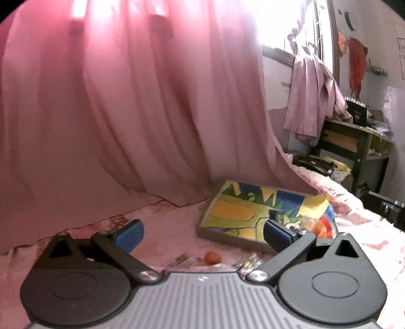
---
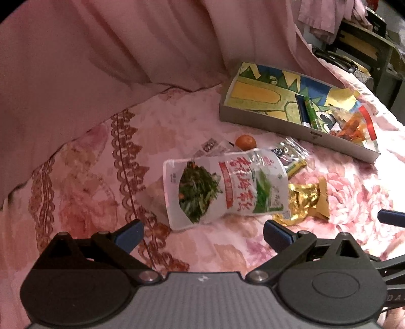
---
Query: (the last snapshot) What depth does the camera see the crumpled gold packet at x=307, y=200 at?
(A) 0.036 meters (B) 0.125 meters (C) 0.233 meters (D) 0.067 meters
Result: C
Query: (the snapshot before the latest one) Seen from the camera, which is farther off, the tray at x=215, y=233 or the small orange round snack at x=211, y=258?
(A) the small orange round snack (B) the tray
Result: B
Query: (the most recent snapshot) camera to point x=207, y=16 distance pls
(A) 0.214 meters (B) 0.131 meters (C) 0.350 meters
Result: C
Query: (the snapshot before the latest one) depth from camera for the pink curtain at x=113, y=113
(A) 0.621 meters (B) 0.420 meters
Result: B
